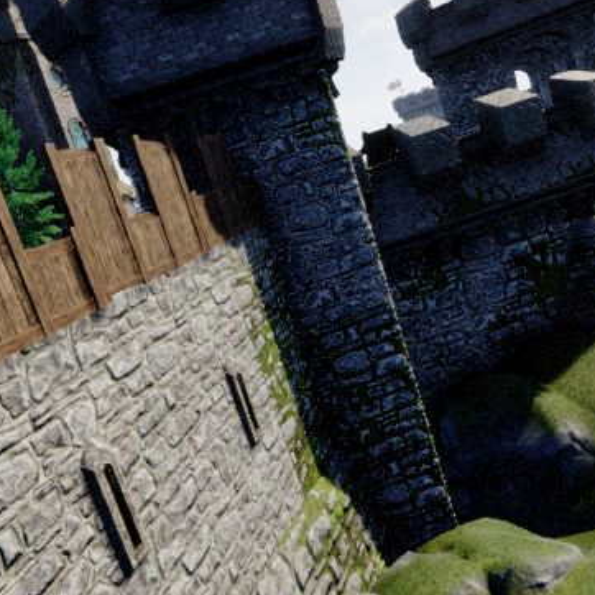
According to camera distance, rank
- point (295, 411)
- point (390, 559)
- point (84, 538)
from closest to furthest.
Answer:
point (84, 538)
point (295, 411)
point (390, 559)

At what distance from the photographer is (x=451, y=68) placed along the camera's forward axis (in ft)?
87.7

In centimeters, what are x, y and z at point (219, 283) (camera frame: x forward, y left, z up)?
(971, 149, 28)

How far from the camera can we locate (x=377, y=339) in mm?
13181

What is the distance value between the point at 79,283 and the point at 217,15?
7211 mm

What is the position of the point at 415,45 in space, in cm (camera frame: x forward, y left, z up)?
(2664, -586, 1289)

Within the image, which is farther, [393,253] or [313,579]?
[393,253]

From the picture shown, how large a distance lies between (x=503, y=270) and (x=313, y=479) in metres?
11.2

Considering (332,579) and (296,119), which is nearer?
(332,579)

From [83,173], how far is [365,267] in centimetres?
750

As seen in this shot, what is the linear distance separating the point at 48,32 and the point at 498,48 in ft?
74.6

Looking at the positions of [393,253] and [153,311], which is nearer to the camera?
[153,311]

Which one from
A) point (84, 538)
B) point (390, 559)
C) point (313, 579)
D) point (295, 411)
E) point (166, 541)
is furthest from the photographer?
point (390, 559)

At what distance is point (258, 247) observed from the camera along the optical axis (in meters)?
11.6

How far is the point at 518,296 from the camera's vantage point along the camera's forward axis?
19.5 m

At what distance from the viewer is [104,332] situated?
22.2 feet

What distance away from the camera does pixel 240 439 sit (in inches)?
370

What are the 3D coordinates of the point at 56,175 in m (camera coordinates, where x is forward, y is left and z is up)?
(6.37, 3.09, 1.57)

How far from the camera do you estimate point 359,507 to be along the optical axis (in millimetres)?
12987

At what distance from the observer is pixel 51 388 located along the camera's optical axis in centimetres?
585

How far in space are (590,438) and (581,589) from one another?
565 cm

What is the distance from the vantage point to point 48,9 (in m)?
9.73

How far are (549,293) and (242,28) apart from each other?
14554mm
